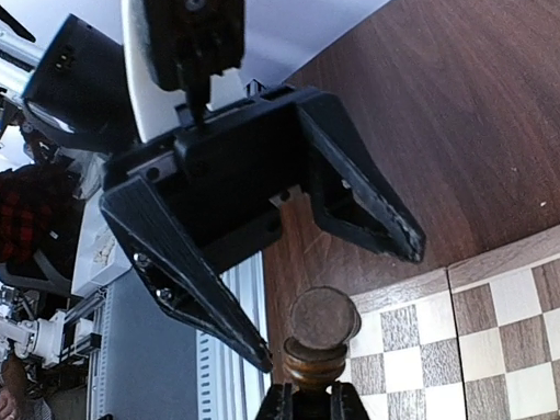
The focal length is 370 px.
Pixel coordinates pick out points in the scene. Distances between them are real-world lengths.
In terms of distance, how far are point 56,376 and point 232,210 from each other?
102.1cm

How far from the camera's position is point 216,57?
0.423ft

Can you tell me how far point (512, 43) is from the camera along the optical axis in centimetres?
28.4

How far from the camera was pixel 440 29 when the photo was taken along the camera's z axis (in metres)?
0.361

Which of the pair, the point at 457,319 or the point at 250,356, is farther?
the point at 457,319

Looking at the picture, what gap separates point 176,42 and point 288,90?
71 mm

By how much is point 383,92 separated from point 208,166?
303mm

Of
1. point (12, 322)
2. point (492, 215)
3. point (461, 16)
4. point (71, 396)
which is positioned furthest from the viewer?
point (12, 322)

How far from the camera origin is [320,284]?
1.155ft

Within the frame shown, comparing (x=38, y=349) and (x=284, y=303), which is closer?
(x=284, y=303)

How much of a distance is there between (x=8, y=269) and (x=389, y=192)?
140.4cm

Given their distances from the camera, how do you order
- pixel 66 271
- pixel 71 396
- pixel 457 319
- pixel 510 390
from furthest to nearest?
pixel 66 271 > pixel 71 396 > pixel 457 319 > pixel 510 390

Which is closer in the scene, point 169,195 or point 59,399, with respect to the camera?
point 169,195

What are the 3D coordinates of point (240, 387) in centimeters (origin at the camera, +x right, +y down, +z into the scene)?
(-4.4, 19.1, 36.9)

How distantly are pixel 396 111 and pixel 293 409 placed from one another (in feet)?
1.114

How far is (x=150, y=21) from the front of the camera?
103mm

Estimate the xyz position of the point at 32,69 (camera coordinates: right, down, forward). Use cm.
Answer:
(-22.2, -12.2, 26.5)

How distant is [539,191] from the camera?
9.01 inches

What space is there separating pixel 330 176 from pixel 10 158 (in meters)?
3.823

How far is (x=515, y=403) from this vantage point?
0.558ft

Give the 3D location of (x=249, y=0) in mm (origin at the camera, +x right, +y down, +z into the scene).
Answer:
(-49, -306, 487)

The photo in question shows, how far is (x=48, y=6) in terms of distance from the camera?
0.453 m

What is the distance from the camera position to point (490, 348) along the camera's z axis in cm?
19.7
